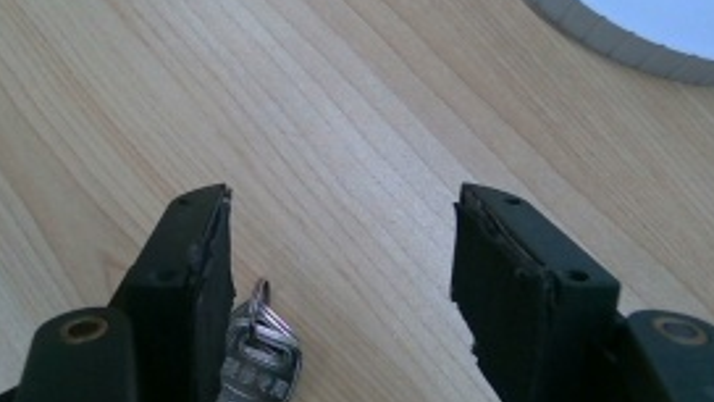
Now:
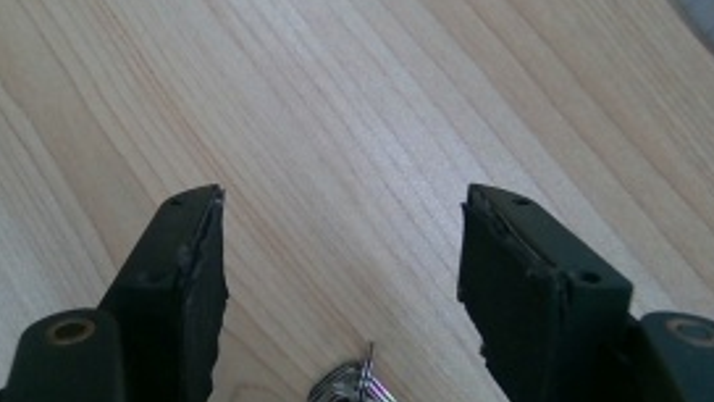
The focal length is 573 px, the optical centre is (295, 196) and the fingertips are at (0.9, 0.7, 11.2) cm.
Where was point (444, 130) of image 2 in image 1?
[322, 99]
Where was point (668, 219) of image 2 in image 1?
[513, 157]
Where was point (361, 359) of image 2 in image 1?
[253, 291]
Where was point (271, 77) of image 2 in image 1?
[173, 68]
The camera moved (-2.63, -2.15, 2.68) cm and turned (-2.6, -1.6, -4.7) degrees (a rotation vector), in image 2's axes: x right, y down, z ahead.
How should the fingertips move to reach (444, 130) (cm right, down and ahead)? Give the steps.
Match in image 1: (322, 99)
Lens distortion: small
Without the rotation = (322, 99) rotated by (2.6, 1.6, 4.7) degrees = (347, 75)
Shift in x = 347 − 444 = -97 px
Pixels from centre = 347 − 295 = 52 px
Depth = (focal length × move right − pixels from centre × move ahead) / shift = (573 × (-2.63) − 52 × 2.68) / (-97) = (-1506.99 − 139.36) / (-97) = -1646.35 / (-97) = 17.0 cm
Right of the camera = (x − centre x) × depth / focal length = (444 − 295) × 17.0 / 573 = 4.4 cm
Down from the camera = (y − centre y) × depth / focal length = (130 − 196) × 17.0 / 573 = -2.0 cm
Offset = (right, down, depth) − fingertips = (4.4, -2.0, 17.0) − (0.9, 0.7, 11.2) = (3.5, -2.7, 5.8) cm
Would the fingertips close on that exact spot? no
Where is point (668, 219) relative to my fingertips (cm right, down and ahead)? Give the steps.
Match in image 1: (513, 157)
Lens distortion: small
Without the rotation = (513, 157) rotated by (2.6, 1.6, 4.7) degrees = (536, 149)
Shift in x = 536 − 668 = -132 px
Pixels from centre = 536 − 295 = 241 px
Depth = (focal length × move right − pixels from centre × move ahead) / shift = (573 × (-2.63) − 241 × 2.68) / (-132) = (-1506.99 − 645.88) / (-132) = -2152.87 / (-132) = 16.3 cm
Right of the camera = (x − centre x) × depth / focal length = (668 − 295) × 16.3 / 573 = 10.6 cm
Down from the camera = (y − centre y) × depth / focal length = (219 − 196) × 16.3 / 573 = 0.7 cm
Offset = (right, down, depth) − fingertips = (10.6, 0.7, 16.3) − (0.9, 0.7, 11.2) = (9.7, 0.0, 5.1) cm
Would the fingertips close on that exact spot? no
